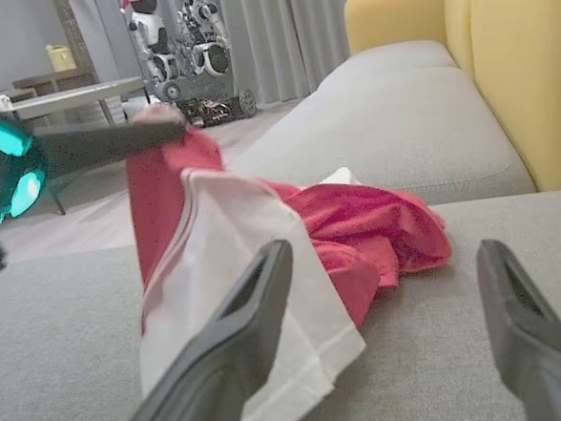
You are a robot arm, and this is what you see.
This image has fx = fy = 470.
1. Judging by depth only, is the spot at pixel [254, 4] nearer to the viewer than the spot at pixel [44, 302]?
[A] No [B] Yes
A
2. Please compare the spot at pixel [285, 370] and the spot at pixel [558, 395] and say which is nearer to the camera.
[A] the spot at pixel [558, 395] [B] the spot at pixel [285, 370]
A
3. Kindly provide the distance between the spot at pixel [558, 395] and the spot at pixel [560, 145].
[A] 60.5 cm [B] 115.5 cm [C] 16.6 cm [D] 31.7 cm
A
